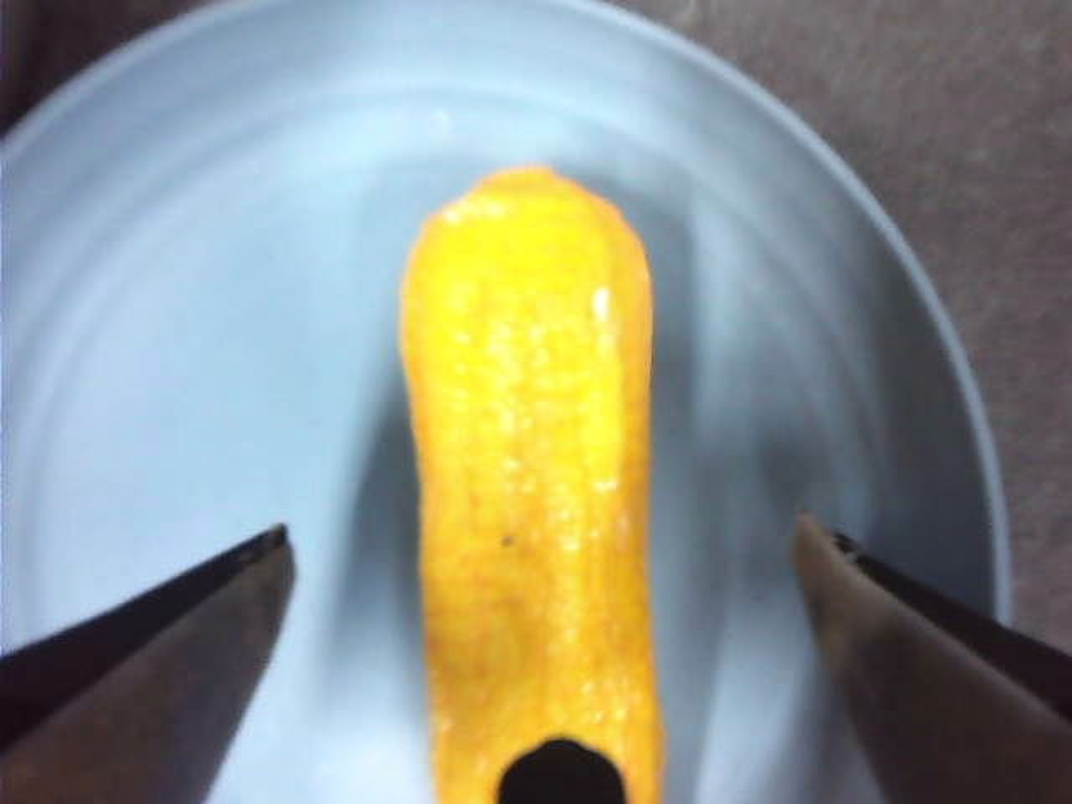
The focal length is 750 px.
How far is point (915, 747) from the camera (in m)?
0.09
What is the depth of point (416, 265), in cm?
12.0
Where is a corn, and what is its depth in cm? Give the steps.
Pixel: (528, 454)
Edge pixels: (421, 489), (647, 483)
Size in pixels = sqrt((647 - 421)**2 + (489 - 483)**2) = 226 px
True size ~ 3.5 cm
Depth = focal length * true size / size in pixels = 750 * 3.5 / 226 = 11.6 cm
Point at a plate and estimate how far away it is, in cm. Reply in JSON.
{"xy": [203, 302], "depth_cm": 15.4}
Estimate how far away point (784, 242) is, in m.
0.14
